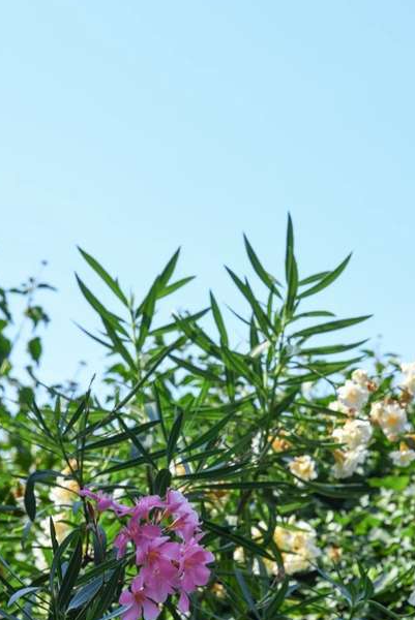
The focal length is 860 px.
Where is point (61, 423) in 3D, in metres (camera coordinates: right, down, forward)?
(-0.27, 0.21, 1.61)

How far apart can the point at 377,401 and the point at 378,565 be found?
35.4 inches

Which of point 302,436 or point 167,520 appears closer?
point 167,520

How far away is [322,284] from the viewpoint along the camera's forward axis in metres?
2.03

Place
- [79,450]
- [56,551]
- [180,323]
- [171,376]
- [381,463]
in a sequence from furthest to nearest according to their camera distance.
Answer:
[381,463] > [171,376] > [180,323] > [79,450] > [56,551]

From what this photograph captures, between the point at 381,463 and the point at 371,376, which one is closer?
the point at 371,376

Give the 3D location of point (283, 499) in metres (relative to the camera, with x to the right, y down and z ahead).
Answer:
(0.18, 0.45, 2.05)

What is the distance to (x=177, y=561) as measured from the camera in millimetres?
1194

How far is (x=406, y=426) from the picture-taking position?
2194mm

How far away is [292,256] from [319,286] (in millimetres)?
106

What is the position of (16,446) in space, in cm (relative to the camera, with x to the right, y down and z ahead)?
(-71, 51, 323)

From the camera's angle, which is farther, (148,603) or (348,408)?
(348,408)

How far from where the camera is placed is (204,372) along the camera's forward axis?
2013mm

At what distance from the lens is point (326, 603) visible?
2650mm

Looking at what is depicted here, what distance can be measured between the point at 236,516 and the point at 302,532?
0.40 m

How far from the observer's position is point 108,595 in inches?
42.7

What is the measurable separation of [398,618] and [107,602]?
721 mm

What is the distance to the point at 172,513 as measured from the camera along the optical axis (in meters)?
1.21

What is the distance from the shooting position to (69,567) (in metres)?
1.11

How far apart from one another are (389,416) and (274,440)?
29cm

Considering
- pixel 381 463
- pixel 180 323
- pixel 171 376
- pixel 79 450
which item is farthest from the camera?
pixel 381 463

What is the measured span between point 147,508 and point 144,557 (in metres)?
0.07

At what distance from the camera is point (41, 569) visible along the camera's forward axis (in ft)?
6.11
